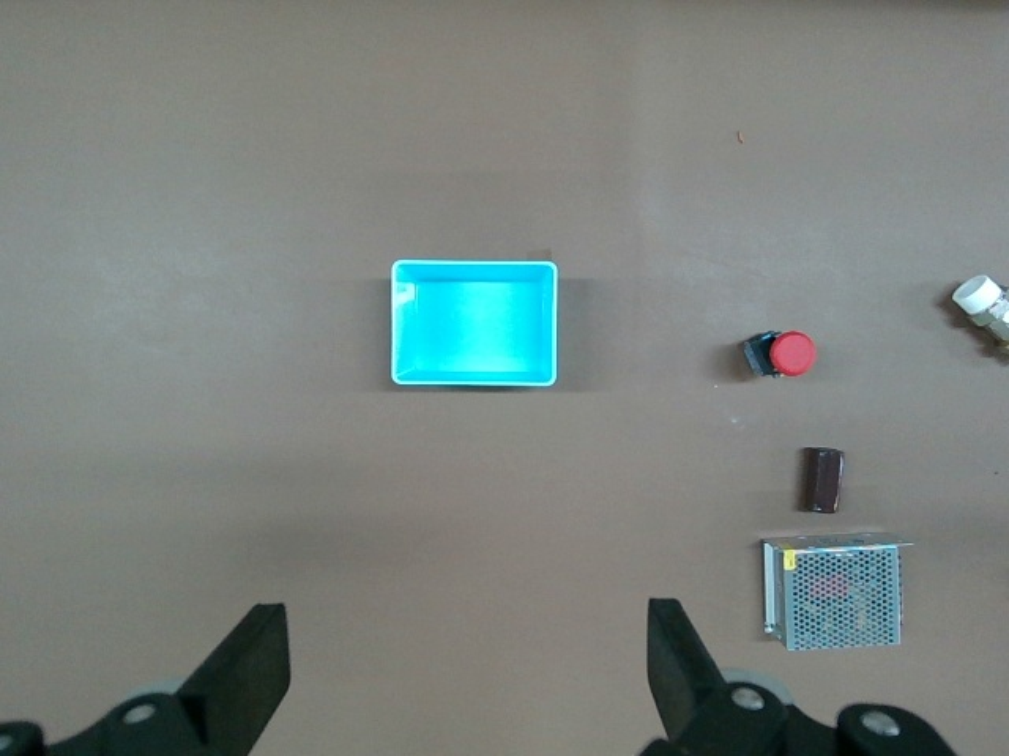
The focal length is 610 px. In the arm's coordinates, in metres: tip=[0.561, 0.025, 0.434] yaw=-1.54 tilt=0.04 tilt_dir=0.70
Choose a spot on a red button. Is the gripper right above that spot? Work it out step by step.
Red button: at (793, 350)
Where the gripper would land: (510, 421)
Offset right in the image ≈ 0.246 m
Offset up in the image ≈ 0.066 m
Image right, in the arm's axes = (cos(yaw), sin(yaw)) = (cos(-1.54), sin(-1.54)) = (0.031, -1.000)
Image up, in the arm's axes = (-sin(yaw), cos(yaw)) = (1.000, 0.031)
Move = offset right × image right + offset up × image up = 0.246 × (0.031, -1.000) + 0.066 × (1.000, 0.031) = (0.074, -0.244) m
Goal = tip + move = (0.561, 0.025) + (0.074, -0.244) = (0.635, -0.219) m
Length of the move = √(0.074² + (-0.244)²) = 0.255 m
Lined up (within 0.02 m)? 0.255 ≥ 0.02, so no
